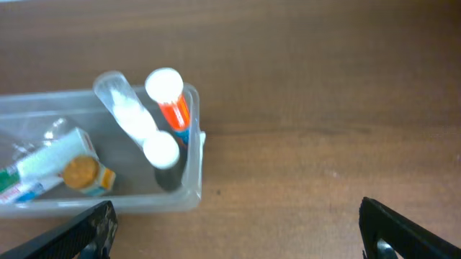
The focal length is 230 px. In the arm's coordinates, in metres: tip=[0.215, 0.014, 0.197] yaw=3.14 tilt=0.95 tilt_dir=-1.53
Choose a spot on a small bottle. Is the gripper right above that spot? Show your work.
Small bottle: pixel (166, 155)
Spot straight below the gripper: (240, 244)
Gap right in the picture ~ -0.063 m
Gap up in the picture ~ 0.066 m
Picture right, in the arm's axes = (cos(yaw), sin(yaw)) = (cos(3.14), sin(3.14)) = (-1.000, 0.002)
Picture up, in the arm's axes = (-sin(yaw), cos(yaw)) = (-0.002, -1.000)
Move = gap right * picture right + gap up * picture up = -0.063 * (-1.000, 0.002) + 0.066 * (-0.002, -1.000) = (0.063, -0.066) m
Target = tip + move = (0.215, 0.014) + (0.063, -0.066) = (0.278, -0.052) m
Length of the move = sqrt(0.063**2 + (-0.066)**2) = 0.091 m
Lined up (within 0.02 m)? 0.091 >= 0.02, so no
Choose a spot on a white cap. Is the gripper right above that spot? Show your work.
White cap: pixel (163, 81)
Spot straight below the gripper: (240, 244)
Gap right in the picture ~ -0.065 m
Gap up in the picture ~ 0.130 m
Picture right, in the arm's axes = (cos(yaw), sin(yaw)) = (cos(3.14), sin(3.14)) = (-1.000, 0.002)
Picture up, in the arm's axes = (-sin(yaw), cos(yaw)) = (-0.002, -1.000)
Move = gap right * picture right + gap up * picture up = -0.065 * (-1.000, 0.002) + 0.130 * (-0.002, -1.000) = (0.065, -0.130) m
Target = tip + move = (0.215, 0.014) + (0.065, -0.130) = (0.280, -0.116) m
Length of the move = sqrt(0.065**2 + (-0.130)**2) = 0.145 m
Lined up (within 0.02 m)? 0.145 >= 0.02, so no
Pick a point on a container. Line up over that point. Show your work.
Container: pixel (31, 111)
Spot straight below the gripper: (240, 244)
Gap right in the picture ~ -0.260 m
Gap up in the picture ~ 0.147 m
Picture right, in the arm's axes = (cos(yaw), sin(yaw)) = (cos(3.14), sin(3.14)) = (-1.000, 0.002)
Picture up, in the arm's axes = (-sin(yaw), cos(yaw)) = (-0.002, -1.000)
Move = gap right * picture right + gap up * picture up = -0.260 * (-1.000, 0.002) + 0.147 * (-0.002, -1.000) = (0.260, -0.148) m
Target = tip + move = (0.215, 0.014) + (0.260, -0.148) = (0.475, -0.134) m
Length of the move = sqrt(0.260**2 + (-0.148)**2) = 0.299 m
Lined up before moving (within 0.02 m)? 0.299 >= 0.02, so no
